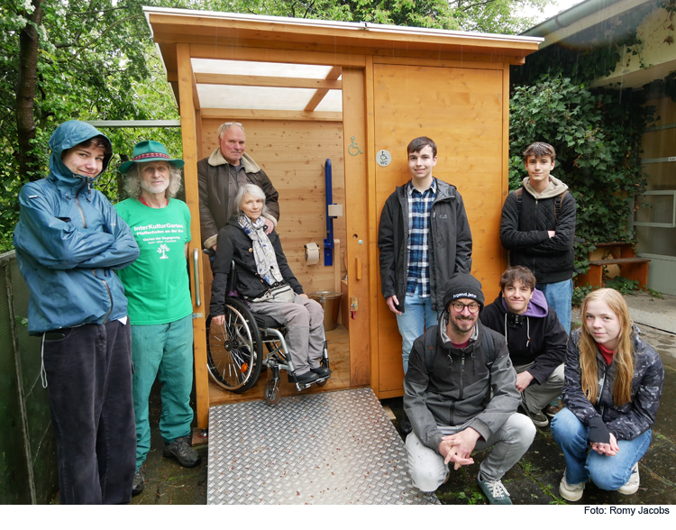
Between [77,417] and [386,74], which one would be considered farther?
[386,74]

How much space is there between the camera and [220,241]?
3.38 metres

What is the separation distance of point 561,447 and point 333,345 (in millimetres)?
2625

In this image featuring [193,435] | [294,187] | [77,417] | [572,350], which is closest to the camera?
[77,417]

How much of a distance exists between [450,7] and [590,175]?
10.3 meters

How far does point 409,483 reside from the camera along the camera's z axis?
2465mm

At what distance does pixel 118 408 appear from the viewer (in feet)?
7.51

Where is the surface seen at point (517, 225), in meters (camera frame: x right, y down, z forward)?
(1.39, -0.30, 3.53)

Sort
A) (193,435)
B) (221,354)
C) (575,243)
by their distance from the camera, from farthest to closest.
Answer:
(575,243), (221,354), (193,435)

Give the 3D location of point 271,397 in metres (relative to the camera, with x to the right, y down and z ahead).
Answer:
(-0.49, 0.97, 3.35)

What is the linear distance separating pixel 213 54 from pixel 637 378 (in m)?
3.18

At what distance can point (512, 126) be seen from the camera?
660 centimetres

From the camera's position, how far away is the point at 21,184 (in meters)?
4.76

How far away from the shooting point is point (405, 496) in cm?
237

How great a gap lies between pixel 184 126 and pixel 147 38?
4.96 m

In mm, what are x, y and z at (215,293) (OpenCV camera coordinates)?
(-859, 200, 3213)

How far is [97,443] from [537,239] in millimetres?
3041

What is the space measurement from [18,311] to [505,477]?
2815 mm

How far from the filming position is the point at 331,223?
17.7 feet

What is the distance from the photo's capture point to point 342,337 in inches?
200

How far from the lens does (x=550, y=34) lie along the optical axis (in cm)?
612

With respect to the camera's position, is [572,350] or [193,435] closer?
[572,350]

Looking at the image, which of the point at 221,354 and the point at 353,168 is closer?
the point at 353,168
